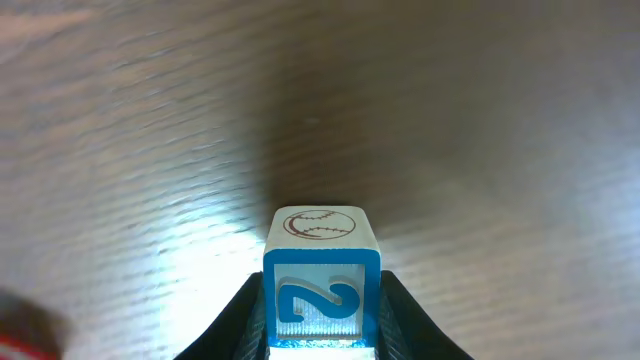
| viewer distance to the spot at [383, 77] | 10 cm |
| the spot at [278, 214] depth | 10 cm |
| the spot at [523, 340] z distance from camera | 12 cm |
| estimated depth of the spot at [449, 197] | 11 cm |
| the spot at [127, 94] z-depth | 10 cm |
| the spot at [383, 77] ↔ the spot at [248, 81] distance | 4 cm |
